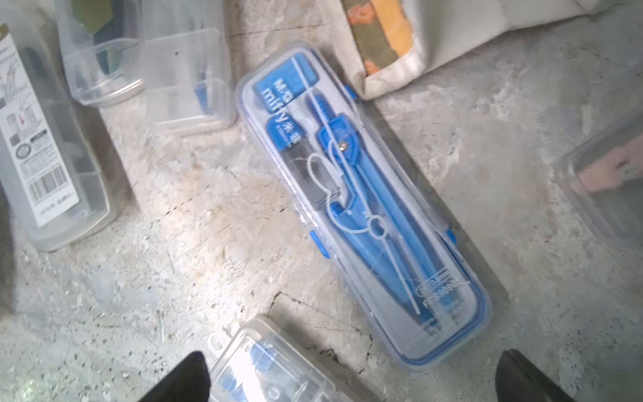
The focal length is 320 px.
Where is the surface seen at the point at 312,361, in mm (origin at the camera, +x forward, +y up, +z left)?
(161, -74, 4)

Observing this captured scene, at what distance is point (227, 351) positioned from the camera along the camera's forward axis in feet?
0.517

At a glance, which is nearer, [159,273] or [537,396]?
[537,396]

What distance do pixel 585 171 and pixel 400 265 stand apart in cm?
10.5

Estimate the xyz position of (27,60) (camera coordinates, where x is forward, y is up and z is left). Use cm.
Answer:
(19.6, 7.7, 17.1)

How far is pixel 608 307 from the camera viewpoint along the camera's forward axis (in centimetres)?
14.4

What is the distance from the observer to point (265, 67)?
17.4 centimetres

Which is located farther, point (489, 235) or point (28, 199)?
point (28, 199)

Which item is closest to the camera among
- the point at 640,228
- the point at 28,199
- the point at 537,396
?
the point at 537,396

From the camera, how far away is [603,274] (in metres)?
0.146

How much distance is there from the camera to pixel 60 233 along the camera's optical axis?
0.175 meters

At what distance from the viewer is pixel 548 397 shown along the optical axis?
0.236ft

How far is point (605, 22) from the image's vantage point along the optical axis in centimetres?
15.6

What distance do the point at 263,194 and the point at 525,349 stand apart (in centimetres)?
15.2

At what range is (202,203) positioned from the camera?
0.183 meters

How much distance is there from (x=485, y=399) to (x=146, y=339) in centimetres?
17.7

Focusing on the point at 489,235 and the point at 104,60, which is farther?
the point at 104,60

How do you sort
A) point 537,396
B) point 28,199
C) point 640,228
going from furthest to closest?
point 28,199
point 640,228
point 537,396

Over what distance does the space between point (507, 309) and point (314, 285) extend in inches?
3.85

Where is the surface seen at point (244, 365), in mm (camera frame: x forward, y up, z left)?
(156, -73, 36)

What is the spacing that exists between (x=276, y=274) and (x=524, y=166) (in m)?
0.141

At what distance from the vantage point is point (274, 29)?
18.7cm

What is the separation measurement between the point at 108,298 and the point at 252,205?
0.304 ft
